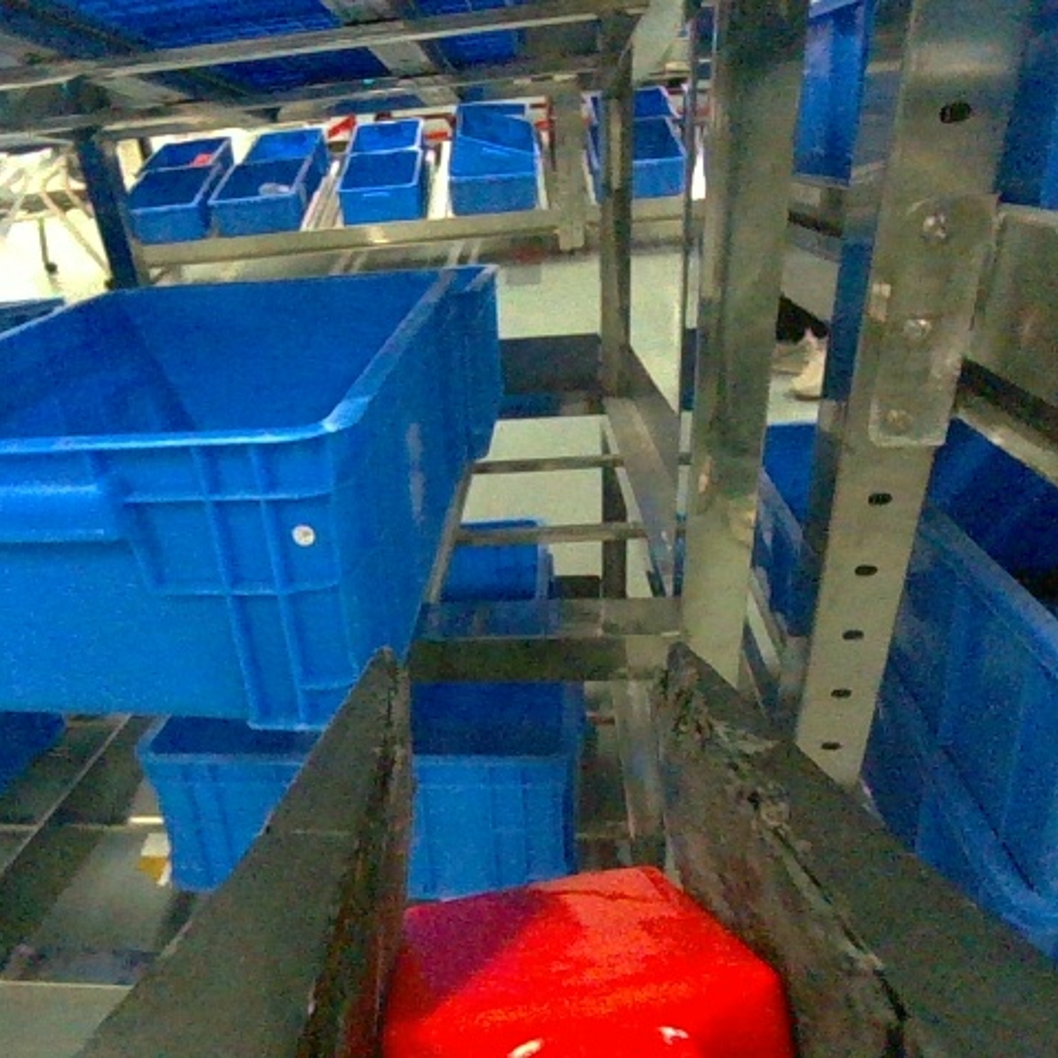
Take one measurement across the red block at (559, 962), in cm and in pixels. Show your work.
Actual size ≈ 3.1 cm
Edges: (397, 962), (765, 962)
Size in the image = 765 - 397 = 368 px
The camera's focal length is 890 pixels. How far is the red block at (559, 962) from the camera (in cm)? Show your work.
Distance = focal length × actual size / size in the image = 890 × 3.1 / 368 = 7.5 cm
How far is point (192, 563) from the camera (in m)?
0.43
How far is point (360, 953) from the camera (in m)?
0.07
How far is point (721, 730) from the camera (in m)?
0.08
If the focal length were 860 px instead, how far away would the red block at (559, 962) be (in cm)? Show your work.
Distance = focal length × actual size / size in the image = 860 × 3.1 / 368 = 7.2 cm
